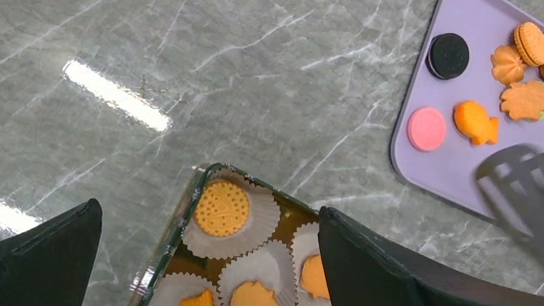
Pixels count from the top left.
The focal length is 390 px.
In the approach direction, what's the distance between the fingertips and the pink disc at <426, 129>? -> About 0.200 m
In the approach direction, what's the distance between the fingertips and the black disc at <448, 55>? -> About 0.256 m
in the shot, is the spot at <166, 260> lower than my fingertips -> Yes
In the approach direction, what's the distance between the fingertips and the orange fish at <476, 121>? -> About 0.208 m
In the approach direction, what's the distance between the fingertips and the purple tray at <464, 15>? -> About 0.305 m
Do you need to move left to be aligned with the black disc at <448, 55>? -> No
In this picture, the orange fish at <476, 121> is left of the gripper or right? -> Right
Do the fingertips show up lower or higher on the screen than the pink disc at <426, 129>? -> Lower
